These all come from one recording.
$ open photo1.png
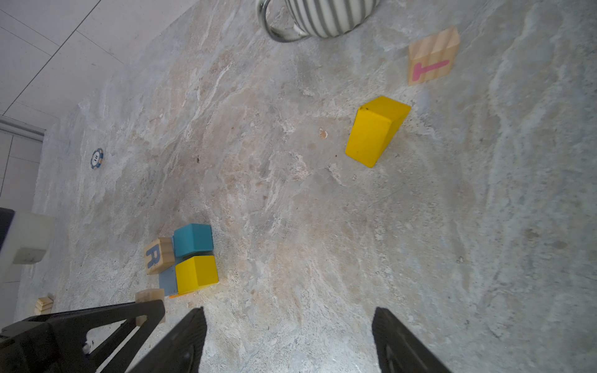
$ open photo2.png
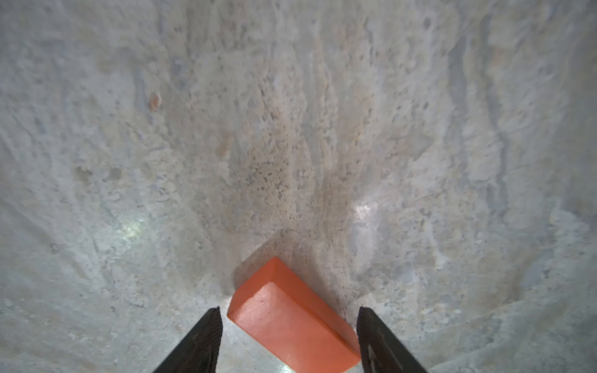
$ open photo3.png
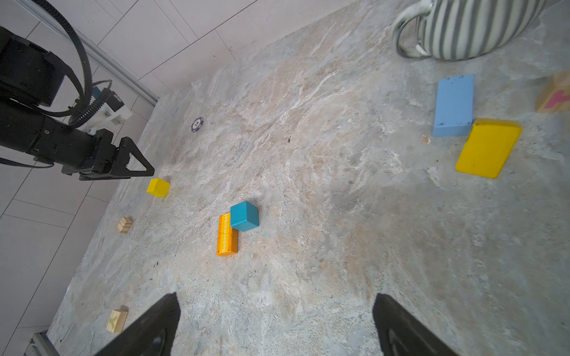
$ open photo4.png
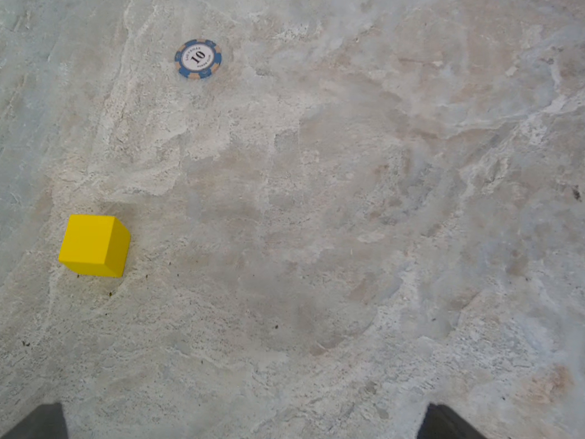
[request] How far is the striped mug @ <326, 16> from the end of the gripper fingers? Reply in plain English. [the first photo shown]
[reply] The distance from the fingertips to the striped mug @ <326, 16> is 22.5 cm.
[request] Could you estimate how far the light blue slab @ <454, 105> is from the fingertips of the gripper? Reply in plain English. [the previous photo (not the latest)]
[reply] The straight-line distance between the gripper tips and the light blue slab @ <454, 105> is 25.2 cm.
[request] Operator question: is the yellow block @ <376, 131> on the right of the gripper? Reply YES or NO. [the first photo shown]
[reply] YES
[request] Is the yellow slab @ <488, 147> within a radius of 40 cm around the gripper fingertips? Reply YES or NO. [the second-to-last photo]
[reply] YES
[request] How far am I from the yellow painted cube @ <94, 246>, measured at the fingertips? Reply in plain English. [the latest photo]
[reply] Measured from the fingertips, the yellow painted cube @ <94, 246> is 16.6 cm away.
